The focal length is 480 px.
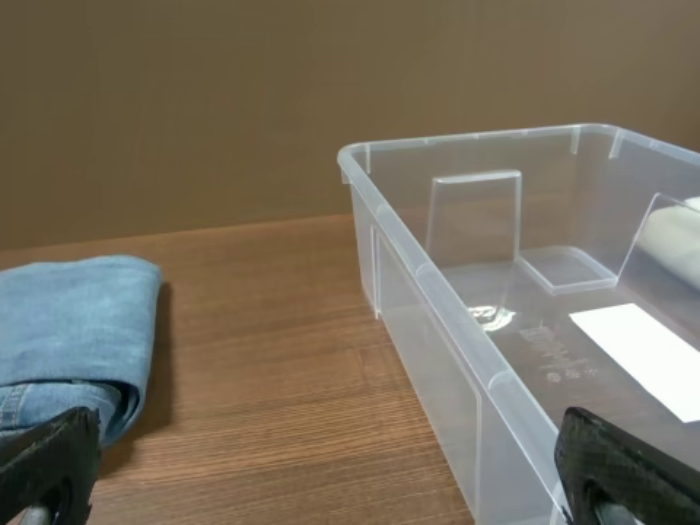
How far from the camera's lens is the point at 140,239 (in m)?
0.583

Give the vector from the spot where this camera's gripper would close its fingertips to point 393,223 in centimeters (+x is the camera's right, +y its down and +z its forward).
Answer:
(3.1, -5.8, 20.2)

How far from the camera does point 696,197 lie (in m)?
0.375

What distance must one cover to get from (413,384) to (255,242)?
295mm

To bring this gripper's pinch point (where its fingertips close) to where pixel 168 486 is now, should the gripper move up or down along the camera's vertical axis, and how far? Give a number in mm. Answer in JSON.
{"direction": "down", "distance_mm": 100}

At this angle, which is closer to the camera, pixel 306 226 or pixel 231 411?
pixel 231 411

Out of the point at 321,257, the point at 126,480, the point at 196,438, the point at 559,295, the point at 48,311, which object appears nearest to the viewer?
the point at 126,480

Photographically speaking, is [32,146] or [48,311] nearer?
[48,311]

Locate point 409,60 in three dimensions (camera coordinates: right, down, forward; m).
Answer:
(0.068, -0.235, 0.553)

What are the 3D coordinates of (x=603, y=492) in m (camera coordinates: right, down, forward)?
(0.044, 0.040, 0.083)

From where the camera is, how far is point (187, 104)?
0.530 metres

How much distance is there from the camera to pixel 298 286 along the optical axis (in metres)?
0.474

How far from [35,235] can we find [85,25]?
259 mm

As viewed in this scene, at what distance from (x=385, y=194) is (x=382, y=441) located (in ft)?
0.753

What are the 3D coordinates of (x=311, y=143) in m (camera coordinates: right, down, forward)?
(-0.048, -0.145, 0.579)

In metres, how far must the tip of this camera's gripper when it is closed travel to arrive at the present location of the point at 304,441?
0.228

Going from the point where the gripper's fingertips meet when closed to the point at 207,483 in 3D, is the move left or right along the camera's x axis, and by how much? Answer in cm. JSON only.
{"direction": "left", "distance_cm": 8.1}

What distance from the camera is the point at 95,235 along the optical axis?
583 millimetres

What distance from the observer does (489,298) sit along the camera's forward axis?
0.440m

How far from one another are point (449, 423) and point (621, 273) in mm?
292

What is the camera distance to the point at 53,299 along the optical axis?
38.5cm

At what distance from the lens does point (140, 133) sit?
21.05 inches

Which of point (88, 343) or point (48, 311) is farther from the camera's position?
point (48, 311)

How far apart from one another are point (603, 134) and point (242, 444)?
42.3cm

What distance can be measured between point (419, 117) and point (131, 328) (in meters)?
0.416

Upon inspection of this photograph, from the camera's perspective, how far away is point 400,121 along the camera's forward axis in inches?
23.13

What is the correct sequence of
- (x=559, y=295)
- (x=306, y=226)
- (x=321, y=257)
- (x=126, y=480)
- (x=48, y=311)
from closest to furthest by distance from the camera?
1. (x=126, y=480)
2. (x=48, y=311)
3. (x=559, y=295)
4. (x=321, y=257)
5. (x=306, y=226)
